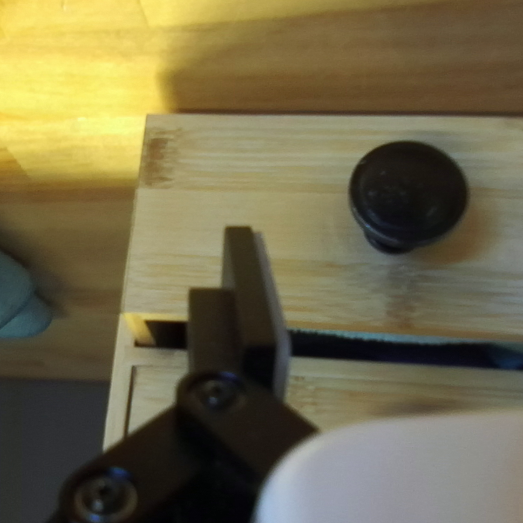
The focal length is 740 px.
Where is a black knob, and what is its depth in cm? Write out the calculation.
Position in the image: (406, 195)
Endpoints: (353, 214), (462, 173)
Apparent span = sqrt((462 - 353)^2 + (214 - 173)^2) = 116 px
True span: about 3.1 cm
Distance from the camera = focal length * true span / apparent span = 740 * 3.1 / 116 = 19.8 cm
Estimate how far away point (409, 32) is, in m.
0.21
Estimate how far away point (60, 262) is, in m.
0.40
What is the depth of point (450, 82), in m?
0.23
